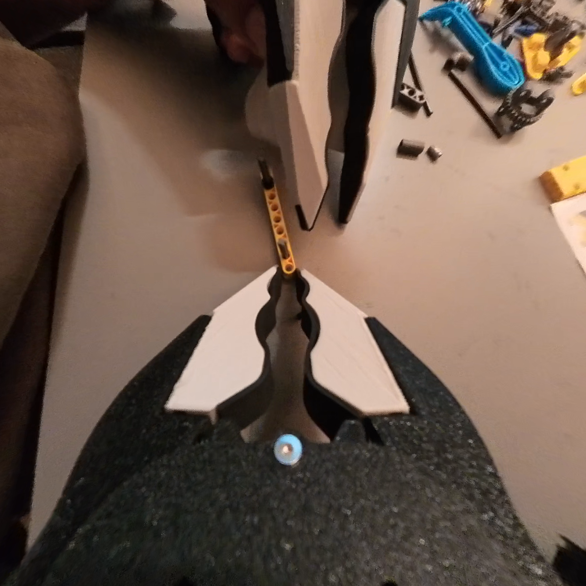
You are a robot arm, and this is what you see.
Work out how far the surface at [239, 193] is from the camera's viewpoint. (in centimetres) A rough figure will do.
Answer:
The surface at [239, 193] sits about 16 cm away.
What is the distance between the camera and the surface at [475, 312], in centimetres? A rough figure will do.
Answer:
Somewhere near 16 cm.
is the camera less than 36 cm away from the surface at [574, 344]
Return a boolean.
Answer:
True
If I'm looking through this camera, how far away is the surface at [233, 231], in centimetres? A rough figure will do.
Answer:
That's 16 cm.
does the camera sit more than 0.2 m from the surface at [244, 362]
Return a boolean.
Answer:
False
